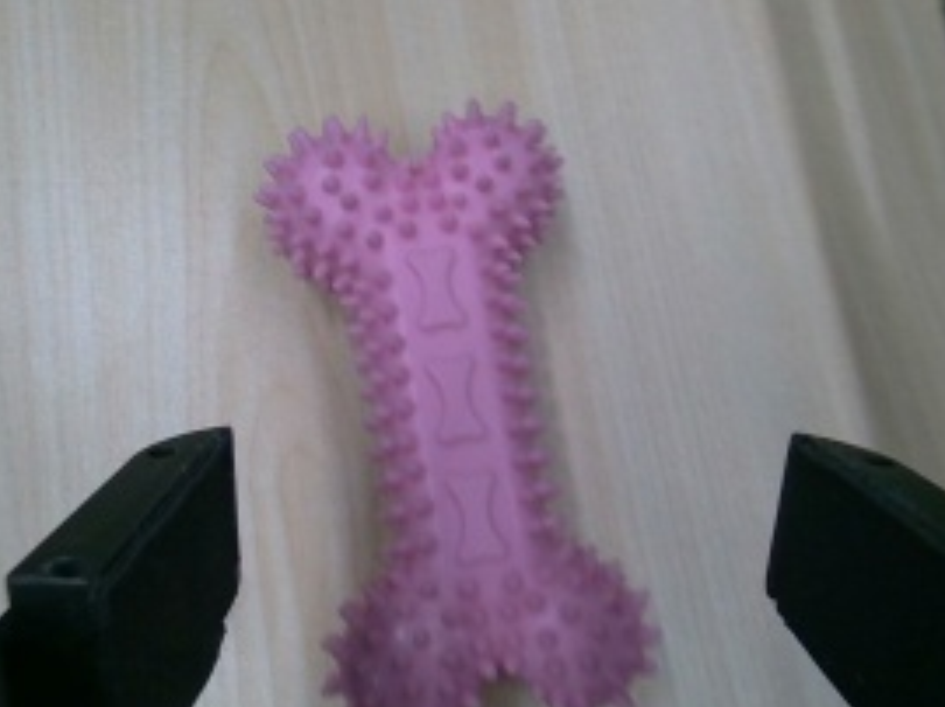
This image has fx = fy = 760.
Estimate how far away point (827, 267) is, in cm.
16.9
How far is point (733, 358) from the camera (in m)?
0.17
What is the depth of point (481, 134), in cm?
14.2
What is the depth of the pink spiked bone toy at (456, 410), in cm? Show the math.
Physical span ≈ 9.2 cm
Endpoints: (423, 161), (493, 674)
Apparent span = √((493 - 423)² + (674 - 161)²) = 518 px
Distance = focal length · physical span / apparent span = 760 · 9.2 / 518 = 13.5 cm
